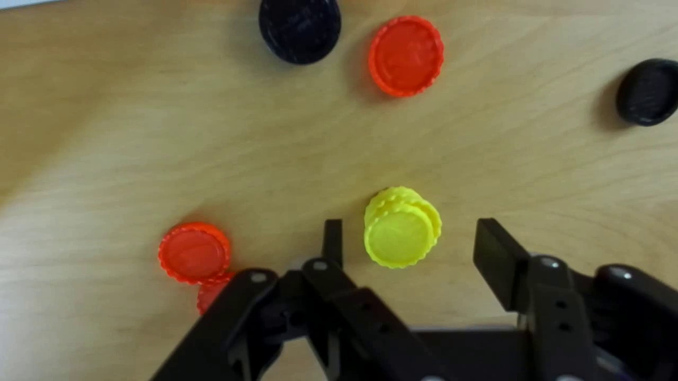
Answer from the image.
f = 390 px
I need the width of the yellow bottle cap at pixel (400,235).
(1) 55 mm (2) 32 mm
2
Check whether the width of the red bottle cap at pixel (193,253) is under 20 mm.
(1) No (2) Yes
1
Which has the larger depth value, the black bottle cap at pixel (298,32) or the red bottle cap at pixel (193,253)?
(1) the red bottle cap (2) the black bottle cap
1
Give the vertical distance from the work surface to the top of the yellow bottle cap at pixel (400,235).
20 mm
